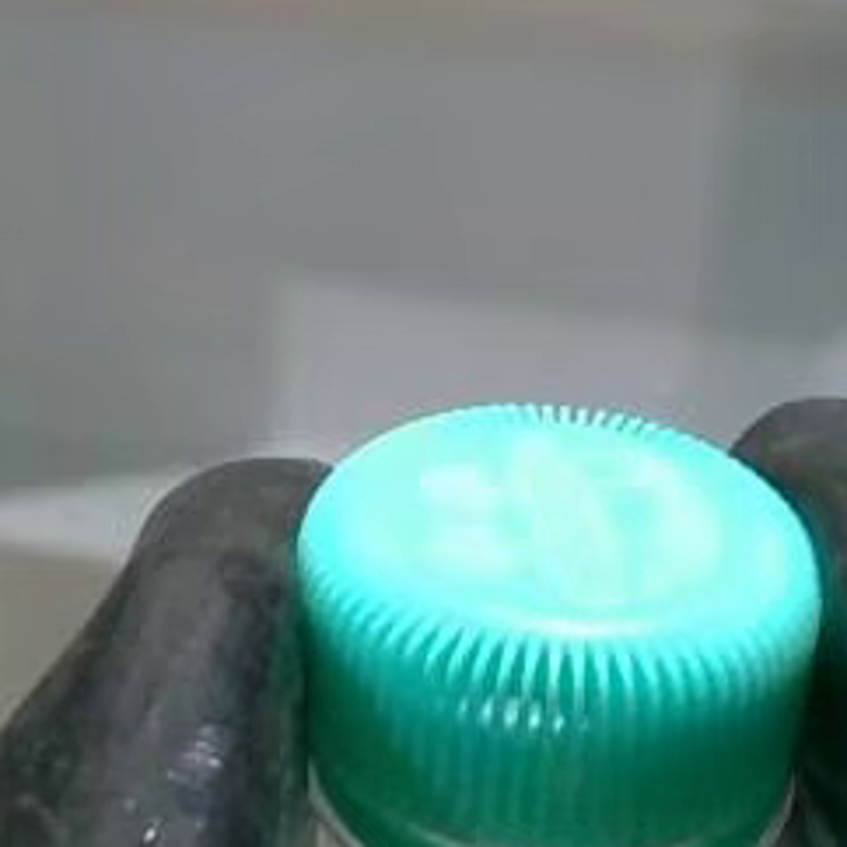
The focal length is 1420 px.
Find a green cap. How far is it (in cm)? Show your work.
Pixel: (554, 596)
Opposite edges: (309, 665), (806, 665)
Span in the image = 806 - 309 = 497 px
Real span ≈ 2.6 cm
Depth = focal length * real span / span in the image = 1420 * 2.6 / 497 = 7.4 cm
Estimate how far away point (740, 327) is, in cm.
46.3
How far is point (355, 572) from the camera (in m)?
0.077
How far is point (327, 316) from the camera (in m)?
0.492
